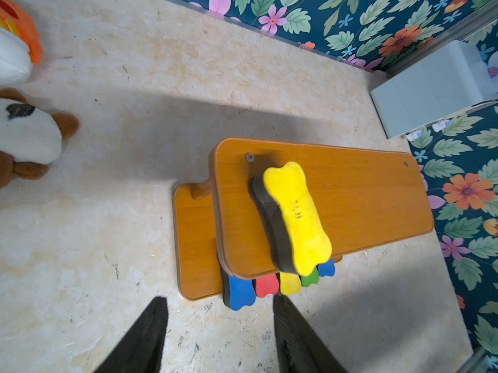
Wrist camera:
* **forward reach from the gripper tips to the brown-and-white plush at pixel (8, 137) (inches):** 5
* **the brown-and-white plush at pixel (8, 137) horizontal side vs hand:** left
